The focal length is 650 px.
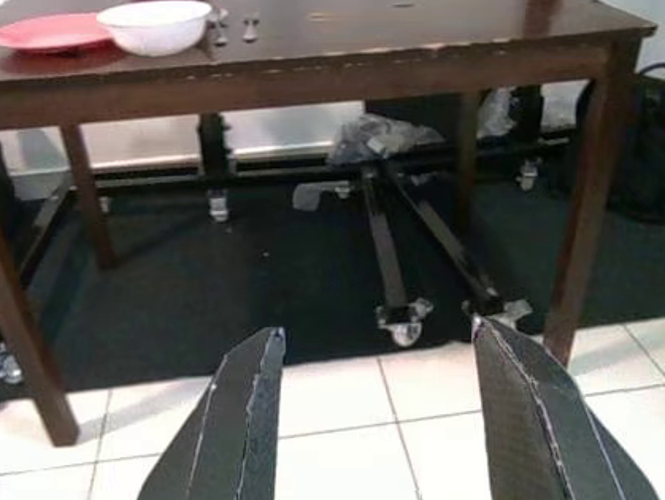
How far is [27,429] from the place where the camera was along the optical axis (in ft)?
3.642

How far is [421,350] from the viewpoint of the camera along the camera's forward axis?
1.257m

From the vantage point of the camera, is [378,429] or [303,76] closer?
[303,76]

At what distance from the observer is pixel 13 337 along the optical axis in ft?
3.075

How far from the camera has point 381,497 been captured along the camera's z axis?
3.207 feet

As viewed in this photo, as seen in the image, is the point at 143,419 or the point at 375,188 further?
the point at 375,188

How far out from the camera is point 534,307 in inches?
52.77

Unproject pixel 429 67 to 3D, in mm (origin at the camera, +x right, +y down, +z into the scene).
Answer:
(124, -234, 836)

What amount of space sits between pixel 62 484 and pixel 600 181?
0.948 meters

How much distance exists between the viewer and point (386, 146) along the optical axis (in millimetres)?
1685

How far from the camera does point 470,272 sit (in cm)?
126.3

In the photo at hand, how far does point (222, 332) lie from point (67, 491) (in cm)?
41.4

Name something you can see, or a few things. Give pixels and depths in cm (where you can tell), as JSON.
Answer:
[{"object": "black mat", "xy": [289, 294]}, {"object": "white bowl", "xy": [156, 26], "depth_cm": 80.3}, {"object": "red plate", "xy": [51, 32], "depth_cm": 93.0}, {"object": "worktop", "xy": [289, 38]}]

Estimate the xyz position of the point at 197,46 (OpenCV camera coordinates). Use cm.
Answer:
(-17.9, -27.0, 86.3)

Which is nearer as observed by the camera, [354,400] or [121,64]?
[121,64]

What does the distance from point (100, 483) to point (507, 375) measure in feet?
3.464

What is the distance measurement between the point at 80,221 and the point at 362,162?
0.749m

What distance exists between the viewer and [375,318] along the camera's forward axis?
4.340ft
